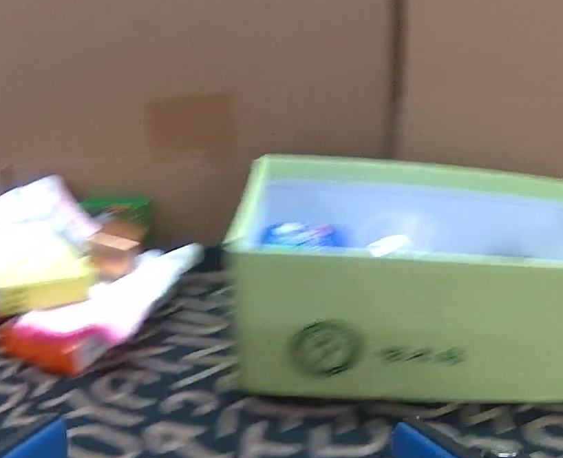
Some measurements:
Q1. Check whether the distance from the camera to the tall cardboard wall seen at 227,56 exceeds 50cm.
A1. No.

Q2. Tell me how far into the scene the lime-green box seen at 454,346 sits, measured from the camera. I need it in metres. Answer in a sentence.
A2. The range from the camera to the lime-green box seen at 454,346 is 0.244m.

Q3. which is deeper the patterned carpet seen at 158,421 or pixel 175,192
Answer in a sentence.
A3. For the patterned carpet seen at 158,421 versus pixel 175,192, the deeper object is pixel 175,192.

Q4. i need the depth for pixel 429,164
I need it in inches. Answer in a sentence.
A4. Looking through the camera, pixel 429,164 is about 15.7in away.

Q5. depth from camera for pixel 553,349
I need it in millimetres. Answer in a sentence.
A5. Pixel 553,349 has a depth from the camera of 240mm.

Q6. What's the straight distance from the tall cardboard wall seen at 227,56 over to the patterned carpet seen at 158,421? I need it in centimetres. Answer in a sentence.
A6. A string stretched from the tall cardboard wall seen at 227,56 to the patterned carpet seen at 158,421 would measure 27.3cm.

